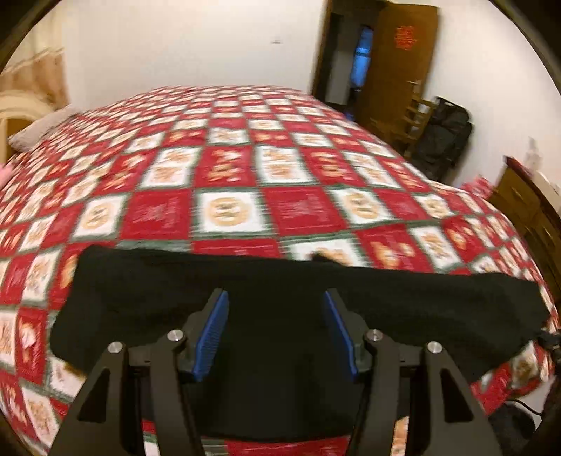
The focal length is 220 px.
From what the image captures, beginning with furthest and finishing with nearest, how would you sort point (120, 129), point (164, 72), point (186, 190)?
point (164, 72) > point (120, 129) > point (186, 190)

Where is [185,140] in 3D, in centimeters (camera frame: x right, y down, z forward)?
(-18.8, -21.0, 39.4)

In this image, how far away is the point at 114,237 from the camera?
0.675 feet

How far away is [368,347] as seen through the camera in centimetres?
7.0

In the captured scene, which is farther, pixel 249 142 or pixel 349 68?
pixel 349 68

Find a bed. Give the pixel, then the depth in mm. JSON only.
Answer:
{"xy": [245, 168], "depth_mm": 339}

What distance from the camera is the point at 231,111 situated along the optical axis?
1.920 feet

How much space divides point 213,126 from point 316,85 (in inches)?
84.97

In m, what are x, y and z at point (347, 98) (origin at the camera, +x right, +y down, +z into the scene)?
(1.477, -2.847, 3.479)

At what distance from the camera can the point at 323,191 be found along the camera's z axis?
0.31 meters

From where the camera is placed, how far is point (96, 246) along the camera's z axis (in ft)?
0.55

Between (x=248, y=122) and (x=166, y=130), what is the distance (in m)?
0.21

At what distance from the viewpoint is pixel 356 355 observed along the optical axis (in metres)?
0.07

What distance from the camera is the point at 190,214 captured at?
9.82 inches

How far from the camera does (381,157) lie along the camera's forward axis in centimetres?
45.8

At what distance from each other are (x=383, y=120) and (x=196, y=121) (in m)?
2.27

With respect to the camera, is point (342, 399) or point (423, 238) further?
point (423, 238)

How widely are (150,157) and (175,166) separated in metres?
0.07
